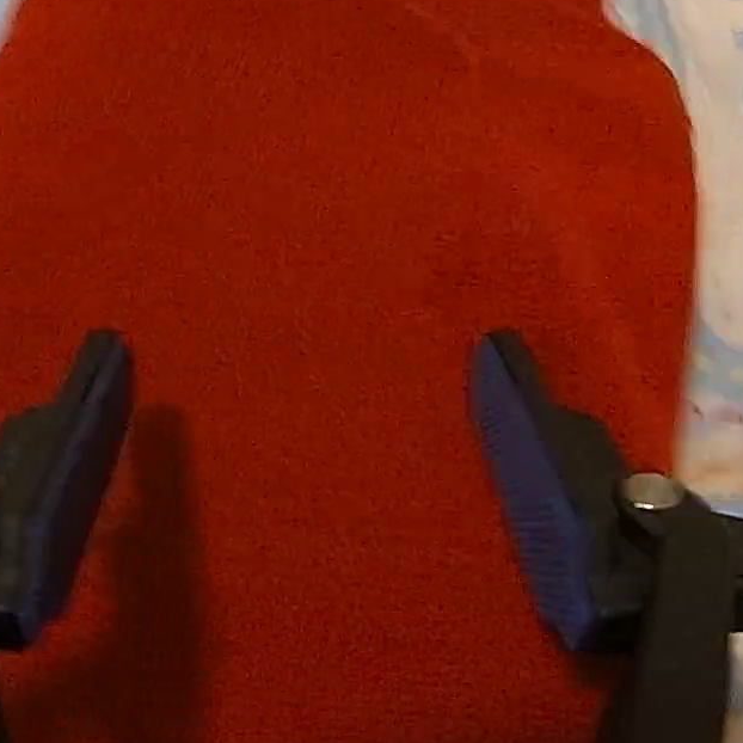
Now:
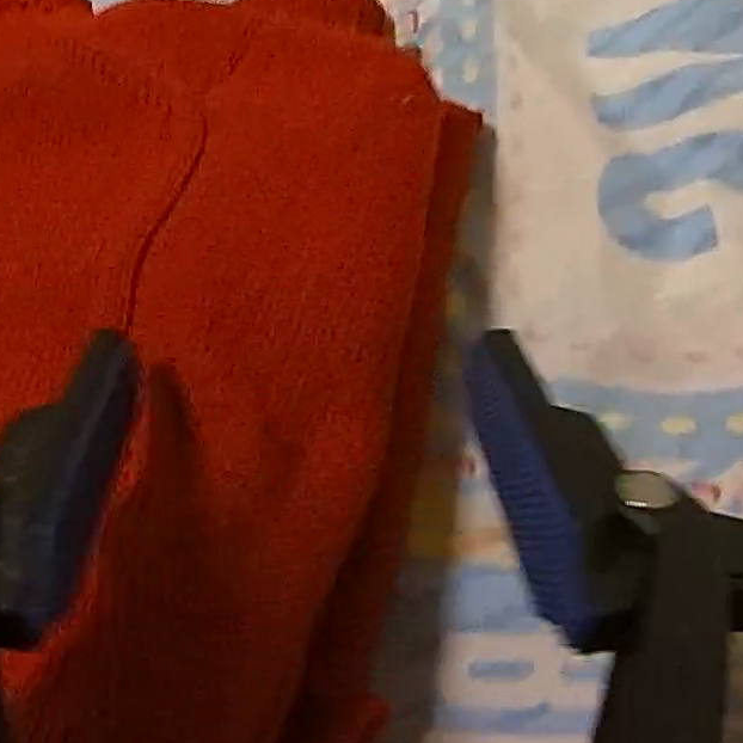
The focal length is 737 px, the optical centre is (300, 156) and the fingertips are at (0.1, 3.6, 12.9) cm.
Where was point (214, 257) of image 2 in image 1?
[524, 206]
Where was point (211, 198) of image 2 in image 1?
[515, 153]
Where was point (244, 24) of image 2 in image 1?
[520, 3]
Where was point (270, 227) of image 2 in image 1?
[586, 192]
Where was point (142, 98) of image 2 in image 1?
[423, 42]
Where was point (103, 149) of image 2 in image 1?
[377, 80]
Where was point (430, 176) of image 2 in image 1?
[690, 180]
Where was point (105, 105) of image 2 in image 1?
[375, 39]
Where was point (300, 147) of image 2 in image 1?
[612, 128]
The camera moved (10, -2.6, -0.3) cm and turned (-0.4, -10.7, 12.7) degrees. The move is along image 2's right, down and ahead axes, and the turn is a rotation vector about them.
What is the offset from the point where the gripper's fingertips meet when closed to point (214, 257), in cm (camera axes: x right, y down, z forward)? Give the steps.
In image 1: (524, 206)
Lens distortion: small
Corrected for the turn = (524, 206) rotated by (0.4, 10.7, -12.7) degrees = (690, 134)
Parallax in x = 690 − 214 = 476 px
Pixels from centre = 690 − 300 = 390 px
Depth = (focal length × move right − pixels from centre × move ahead) / parallax = (737 × 10 − 390 × (-0.3)) / 476 = (7370 − (-117)) / 476 = 7487 / 476 = 15.7 cm
Right of the camera = (x − centre x) × depth / focal length = (214 − 300) × 15.7 / 737 = -1.8 cm
Down from the camera = (y − centre y) × depth / focal length = (257 − 156) × 15.7 / 737 = 2.2 cm
Offset = (right, down, depth) − fingertips = (-1.8, 2.2, 15.7) − (0.1, 3.6, 12.9) = (-1.9, -1.4, 2.8) cm
Between the fingers? no
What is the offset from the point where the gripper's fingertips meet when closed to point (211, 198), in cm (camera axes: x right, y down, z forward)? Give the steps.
In image 1: (515, 153)
Lens distortion: small
Corrected for the turn = (515, 153) rotated by (0.4, 10.7, -12.7) degrees = (667, 81)
Parallax in x = 667 − 211 = 456 px
Pixels from centre = 667 − 300 = 367 px
Depth = (focal length × move right − pixels from centre × move ahead) / parallax = (737 × 10 − 367 × (-0.3)) / 456 = (7370 − (-110.1)) / 456 = 7480.1 / 456 = 16.4 cm
Right of the camera = (x − centre x) × depth / focal length = (211 − 300) × 16.4 / 737 = -2.0 cm
Down from the camera = (y − centre y) × depth / focal length = (198 − 156) × 16.4 / 737 = 0.9 cm
Offset = (right, down, depth) − fingertips = (-2.0, 0.9, 16.4) − (0.1, 3.6, 12.9) = (-2.1, -2.7, 3.5) cm
Between the fingers? no
